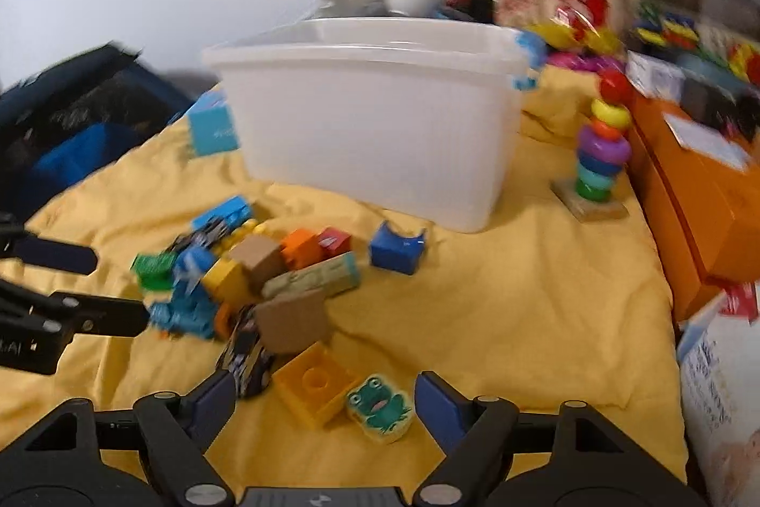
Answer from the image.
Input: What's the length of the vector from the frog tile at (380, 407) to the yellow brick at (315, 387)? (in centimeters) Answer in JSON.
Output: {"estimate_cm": 3.4}
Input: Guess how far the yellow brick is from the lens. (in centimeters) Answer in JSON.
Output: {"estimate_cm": 19.8}
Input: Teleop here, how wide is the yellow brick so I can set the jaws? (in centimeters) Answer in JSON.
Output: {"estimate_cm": 3.7}
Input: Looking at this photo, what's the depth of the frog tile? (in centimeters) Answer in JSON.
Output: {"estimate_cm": 18.7}
